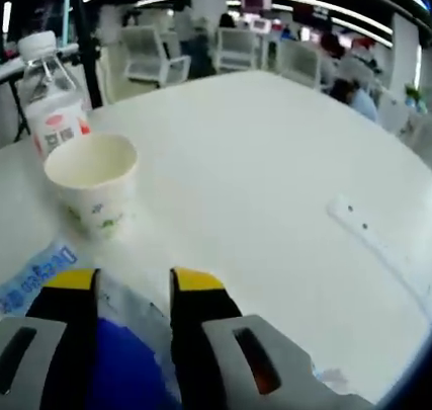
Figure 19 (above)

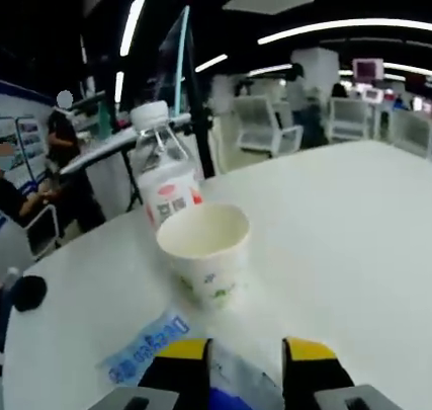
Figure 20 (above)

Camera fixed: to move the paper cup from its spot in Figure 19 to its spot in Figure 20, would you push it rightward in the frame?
yes

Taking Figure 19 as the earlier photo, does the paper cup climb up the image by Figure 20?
no

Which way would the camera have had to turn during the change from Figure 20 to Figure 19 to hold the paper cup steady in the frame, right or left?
left

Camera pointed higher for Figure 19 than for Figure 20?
no

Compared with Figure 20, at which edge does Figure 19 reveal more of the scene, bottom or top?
bottom

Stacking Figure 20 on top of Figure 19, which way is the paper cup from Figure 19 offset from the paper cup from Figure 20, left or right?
left

